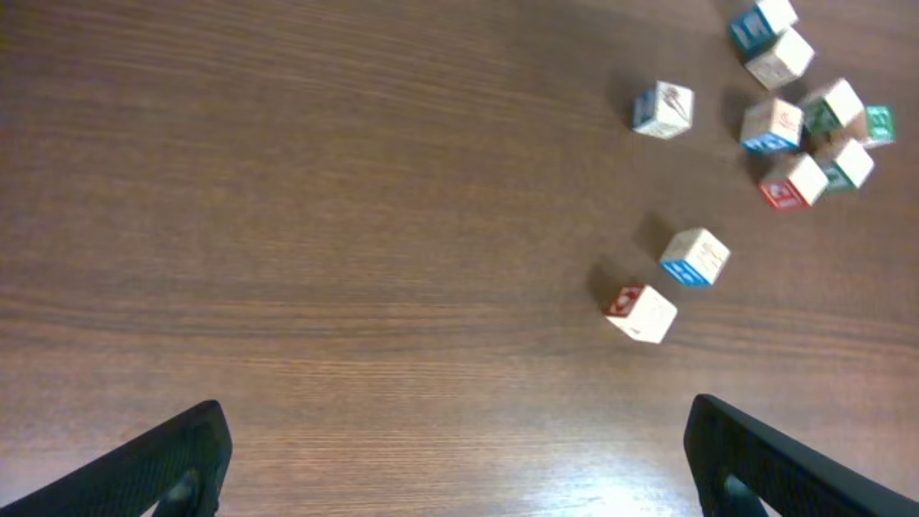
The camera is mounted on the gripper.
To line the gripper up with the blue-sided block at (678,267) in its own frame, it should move 0.165 m to the right and 0.088 m down.
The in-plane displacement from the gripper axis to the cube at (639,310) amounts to 0.125 m to the right and 0.103 m down.
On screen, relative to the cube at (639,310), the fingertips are lower.
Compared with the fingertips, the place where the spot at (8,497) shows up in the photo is lower.
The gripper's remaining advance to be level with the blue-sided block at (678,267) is 0.243 m.
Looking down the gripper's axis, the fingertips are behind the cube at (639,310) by 0.205 m.
